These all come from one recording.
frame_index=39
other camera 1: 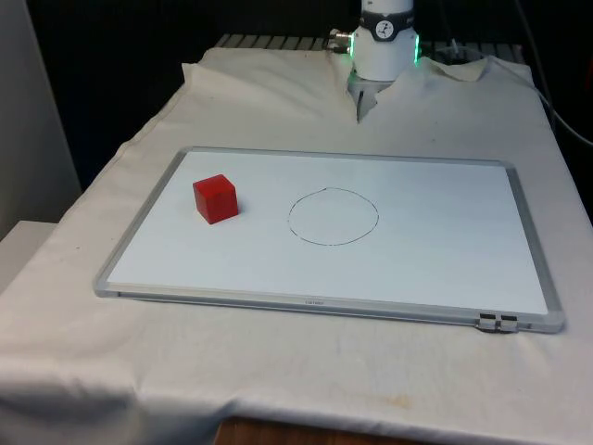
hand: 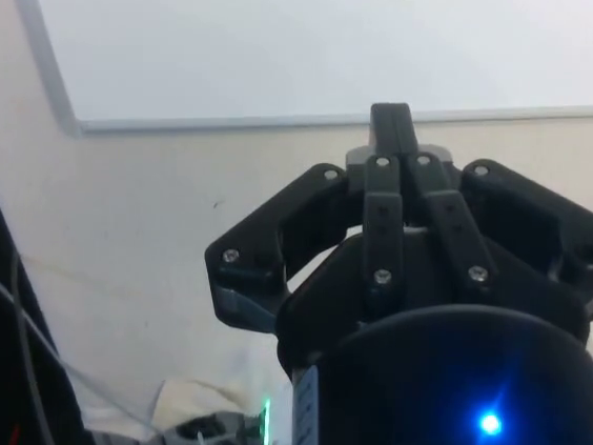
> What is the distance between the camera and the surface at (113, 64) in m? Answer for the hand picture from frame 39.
From where the picture was taken, the surface at (113, 64) is about 0.559 m away.
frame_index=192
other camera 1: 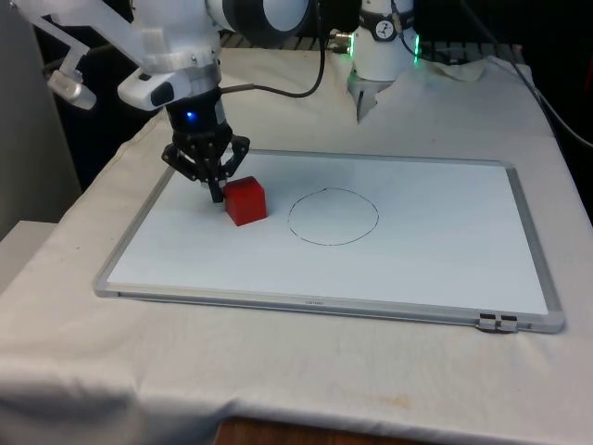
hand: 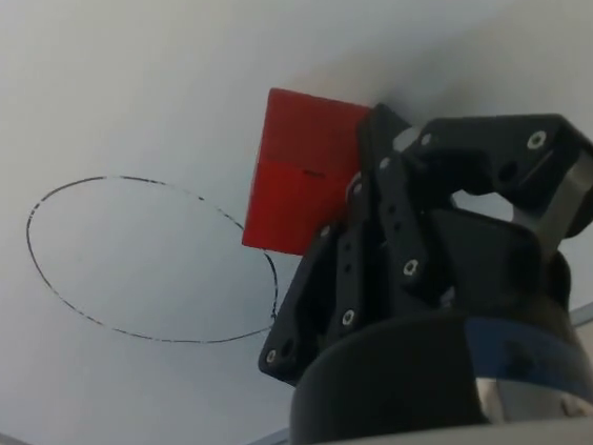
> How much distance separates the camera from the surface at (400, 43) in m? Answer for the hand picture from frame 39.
The surface at (400, 43) appears at a camera distance of 0.535 m.
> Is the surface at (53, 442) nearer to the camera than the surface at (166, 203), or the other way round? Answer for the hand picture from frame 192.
Weighing the surface at (166, 203) against the surface at (53, 442) for camera distance, the nearer is the surface at (166, 203).
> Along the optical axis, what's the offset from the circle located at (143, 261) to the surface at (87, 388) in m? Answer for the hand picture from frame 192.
Seen from the camera, the surface at (87, 388) lies further off than the circle located at (143, 261) by about 0.110 m.
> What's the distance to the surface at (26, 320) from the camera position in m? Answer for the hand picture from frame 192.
From the look of it, the surface at (26, 320) is 0.414 m from the camera.
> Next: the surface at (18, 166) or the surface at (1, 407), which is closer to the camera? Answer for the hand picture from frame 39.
The surface at (18, 166) and the surface at (1, 407) differ in depth, and the closer of them is the surface at (18, 166).
